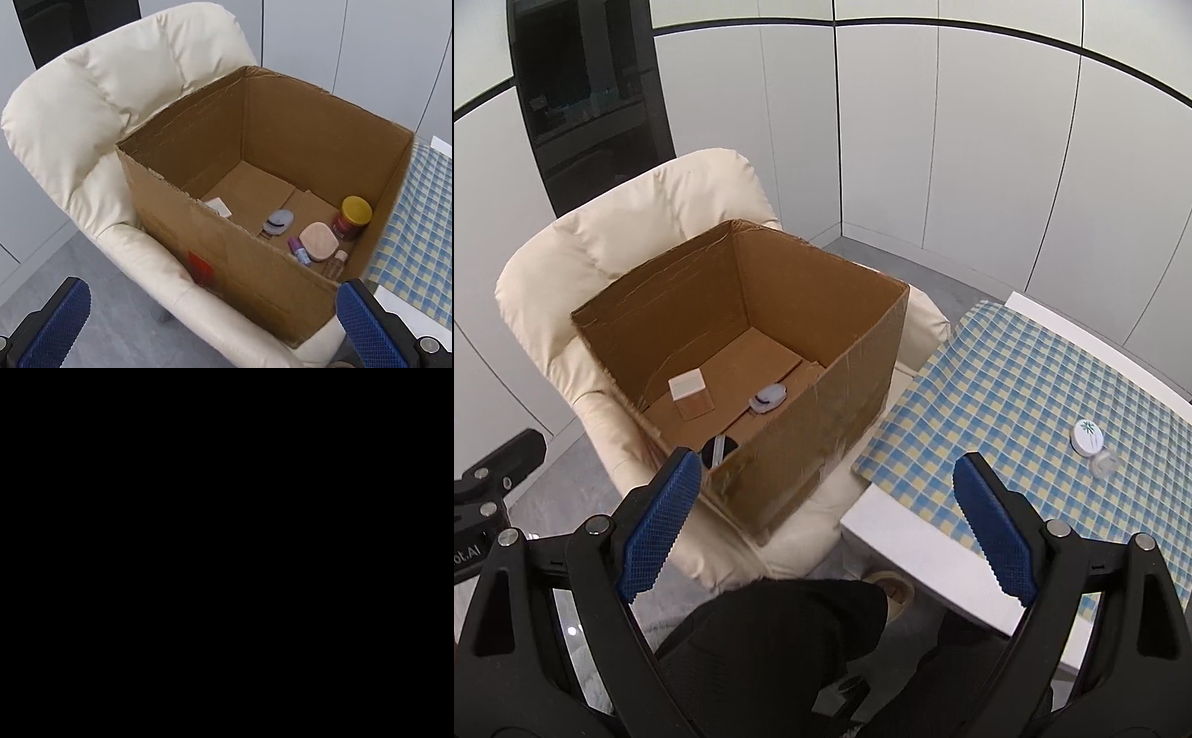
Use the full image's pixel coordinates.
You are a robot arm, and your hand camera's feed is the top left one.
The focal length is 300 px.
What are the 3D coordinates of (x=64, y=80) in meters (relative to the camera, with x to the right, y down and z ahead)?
(-0.237, -0.156, 0.373)

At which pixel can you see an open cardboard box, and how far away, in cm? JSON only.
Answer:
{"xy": [233, 271], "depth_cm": 32.4}

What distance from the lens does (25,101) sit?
12.95 inches

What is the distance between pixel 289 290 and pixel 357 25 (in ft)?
4.18

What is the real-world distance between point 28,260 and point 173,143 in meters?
0.82

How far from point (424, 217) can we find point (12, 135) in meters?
0.69

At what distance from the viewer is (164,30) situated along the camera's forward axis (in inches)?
19.88

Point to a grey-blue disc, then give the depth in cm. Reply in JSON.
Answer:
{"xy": [279, 221], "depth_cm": 50.0}

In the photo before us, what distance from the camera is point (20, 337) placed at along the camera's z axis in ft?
0.20

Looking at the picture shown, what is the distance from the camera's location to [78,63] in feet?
1.30

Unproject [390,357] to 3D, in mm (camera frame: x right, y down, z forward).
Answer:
(48, 49, 65)

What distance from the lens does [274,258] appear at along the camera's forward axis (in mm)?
250

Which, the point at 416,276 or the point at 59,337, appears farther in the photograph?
the point at 416,276

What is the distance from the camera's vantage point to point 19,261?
82.4cm

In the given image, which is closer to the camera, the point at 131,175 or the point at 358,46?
the point at 131,175

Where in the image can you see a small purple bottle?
(299, 250)

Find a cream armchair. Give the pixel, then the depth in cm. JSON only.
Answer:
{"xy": [118, 88], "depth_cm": 45.0}

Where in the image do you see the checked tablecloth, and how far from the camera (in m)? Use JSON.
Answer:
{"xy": [451, 237], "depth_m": 0.437}

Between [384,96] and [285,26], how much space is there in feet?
1.95

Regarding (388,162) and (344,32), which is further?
(344,32)

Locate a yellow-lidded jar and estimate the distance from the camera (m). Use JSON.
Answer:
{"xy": [353, 215], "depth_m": 0.453}

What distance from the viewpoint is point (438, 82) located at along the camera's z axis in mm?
997

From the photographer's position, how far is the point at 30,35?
0.56 metres
